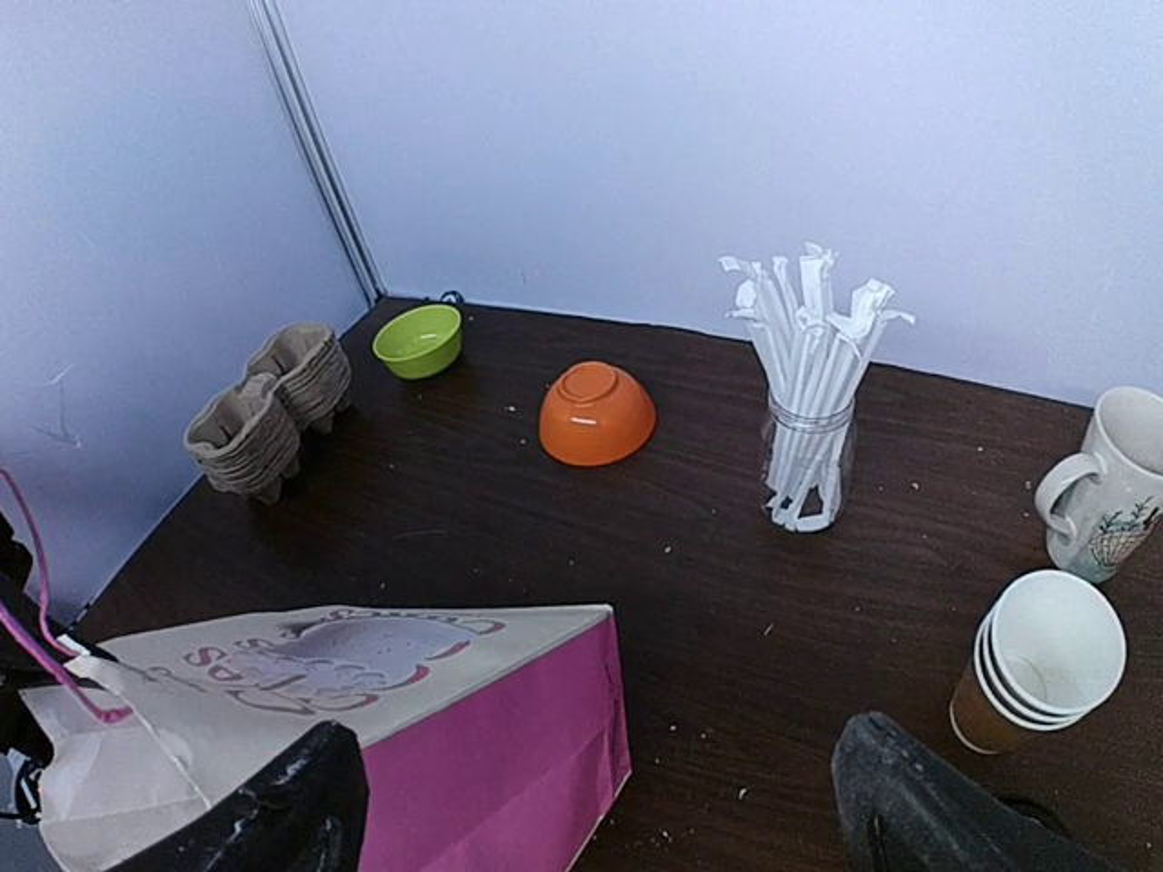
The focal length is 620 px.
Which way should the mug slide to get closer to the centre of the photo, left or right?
left
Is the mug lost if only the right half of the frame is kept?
no
